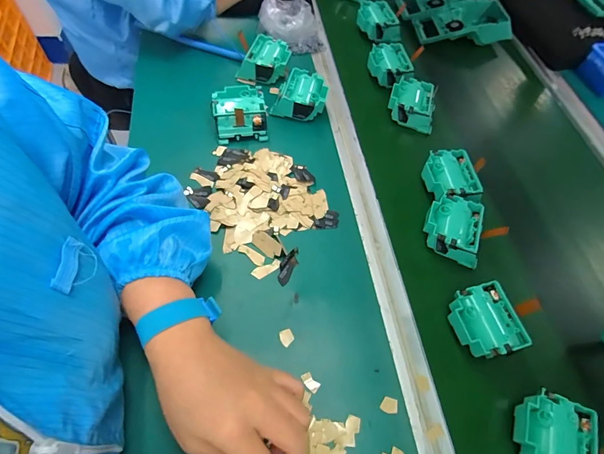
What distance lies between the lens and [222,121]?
498 mm

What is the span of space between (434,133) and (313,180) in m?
0.236

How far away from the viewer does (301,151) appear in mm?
516

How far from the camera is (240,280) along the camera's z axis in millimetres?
411

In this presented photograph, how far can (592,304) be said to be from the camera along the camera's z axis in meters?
0.454

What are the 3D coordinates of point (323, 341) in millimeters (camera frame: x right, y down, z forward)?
(24, 126, 388)

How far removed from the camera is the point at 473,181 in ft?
1.568

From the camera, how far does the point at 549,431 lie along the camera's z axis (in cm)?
33.4

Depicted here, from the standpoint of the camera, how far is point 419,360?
0.388m

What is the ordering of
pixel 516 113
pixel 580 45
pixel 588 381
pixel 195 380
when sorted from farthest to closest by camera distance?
pixel 580 45 → pixel 516 113 → pixel 588 381 → pixel 195 380

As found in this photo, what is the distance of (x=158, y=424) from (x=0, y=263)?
0.209m

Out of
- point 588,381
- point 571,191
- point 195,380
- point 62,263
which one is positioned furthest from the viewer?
point 571,191

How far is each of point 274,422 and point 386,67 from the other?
0.570m

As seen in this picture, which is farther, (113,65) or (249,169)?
(113,65)

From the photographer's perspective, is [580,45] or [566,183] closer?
[566,183]

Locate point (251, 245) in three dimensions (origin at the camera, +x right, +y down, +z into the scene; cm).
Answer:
(-6.3, 2.3, 43.4)

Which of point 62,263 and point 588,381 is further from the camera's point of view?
point 588,381

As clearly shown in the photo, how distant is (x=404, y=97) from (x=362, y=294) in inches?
13.44

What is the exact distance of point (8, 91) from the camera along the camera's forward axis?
23.7 centimetres

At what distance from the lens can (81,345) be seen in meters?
0.236

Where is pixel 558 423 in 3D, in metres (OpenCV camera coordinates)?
(0.247, 0.189, 0.338)

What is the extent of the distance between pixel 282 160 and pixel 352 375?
293mm

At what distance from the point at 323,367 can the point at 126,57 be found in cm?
67.8
